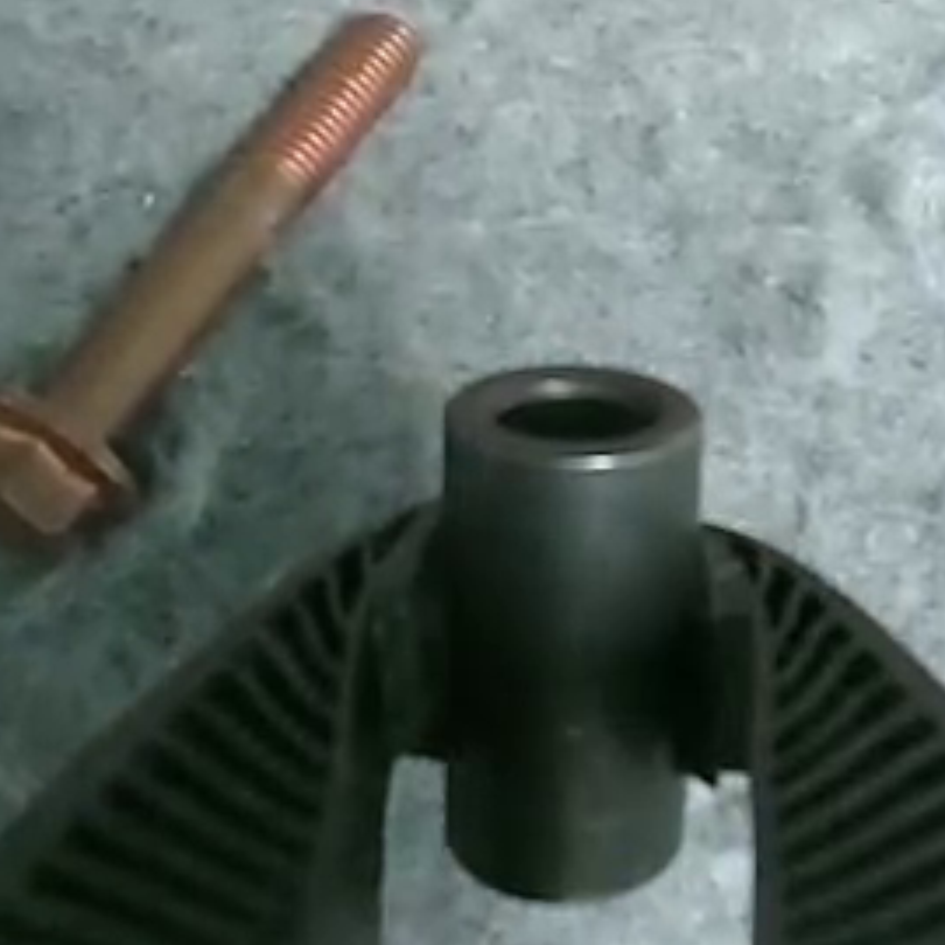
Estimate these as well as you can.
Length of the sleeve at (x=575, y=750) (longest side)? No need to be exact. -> 4 centimetres.
